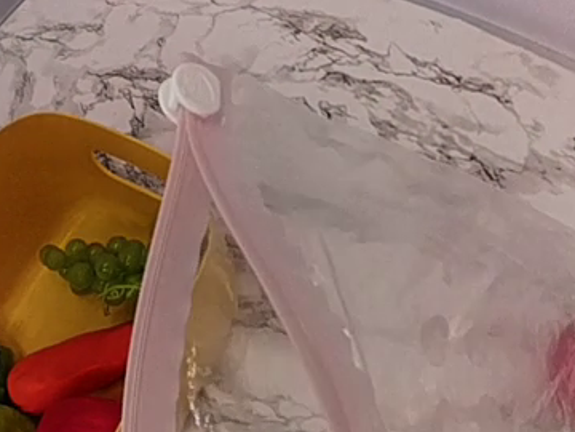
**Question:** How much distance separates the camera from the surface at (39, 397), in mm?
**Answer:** 346 mm

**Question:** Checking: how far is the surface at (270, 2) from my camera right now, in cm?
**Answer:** 52.8 cm

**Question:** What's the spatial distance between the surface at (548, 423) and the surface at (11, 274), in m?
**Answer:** 0.419 m

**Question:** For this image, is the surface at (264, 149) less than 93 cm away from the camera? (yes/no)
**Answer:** Yes

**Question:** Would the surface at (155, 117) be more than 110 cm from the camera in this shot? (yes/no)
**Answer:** No

